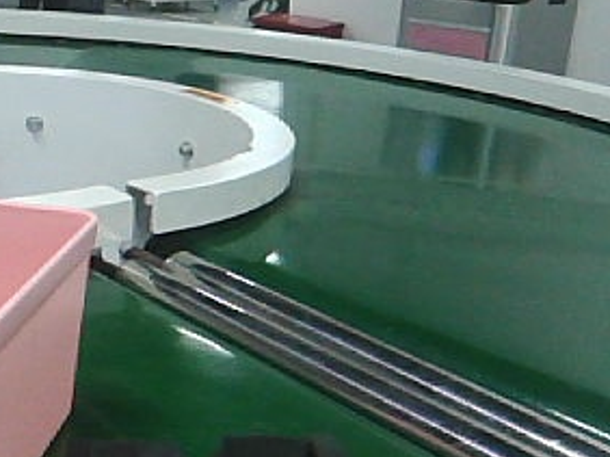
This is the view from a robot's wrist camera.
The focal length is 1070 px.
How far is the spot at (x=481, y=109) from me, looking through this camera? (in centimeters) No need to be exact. Maybe 138 cm.
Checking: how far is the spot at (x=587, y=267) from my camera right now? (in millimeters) Roughly 813 mm from the viewpoint.
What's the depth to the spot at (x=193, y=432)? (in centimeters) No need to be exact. Roughly 52 cm.
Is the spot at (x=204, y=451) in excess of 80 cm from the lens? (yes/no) No.
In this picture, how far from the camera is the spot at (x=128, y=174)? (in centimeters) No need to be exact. Roughly 117 cm.
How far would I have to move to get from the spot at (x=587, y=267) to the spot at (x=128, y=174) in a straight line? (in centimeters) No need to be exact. That's roughly 54 cm.
